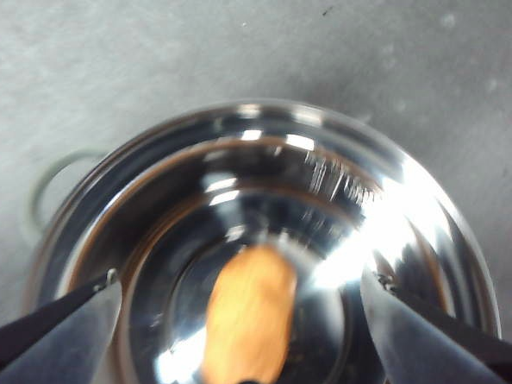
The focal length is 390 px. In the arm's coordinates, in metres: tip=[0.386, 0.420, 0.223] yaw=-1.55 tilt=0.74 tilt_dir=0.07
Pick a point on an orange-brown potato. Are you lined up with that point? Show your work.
Orange-brown potato: at (245, 336)
Going straight down, the gripper lands at: (252, 324)
Offset right in the picture ≈ 0.001 m
Offset up in the picture ≈ -0.019 m
Picture right, in the arm's axes = (cos(yaw), sin(yaw)) = (cos(-1.55), sin(-1.55)) = (0.021, -1.000)
Picture up, in the arm's axes = (-sin(yaw), cos(yaw)) = (1.000, 0.021)
Move = offset right × picture right + offset up × picture up = 0.001 × (0.021, -1.000) + (-0.019) × (1.000, 0.021) = (-0.019, -0.001) m
Target = tip + move = (0.386, 0.420) + (-0.019, -0.001) = (0.367, 0.419) m
Length of the move = √((-0.019)² + (-0.001)²) = 0.019 m
Lined up (within 0.02 m)? 0.019 < 0.02, so yes
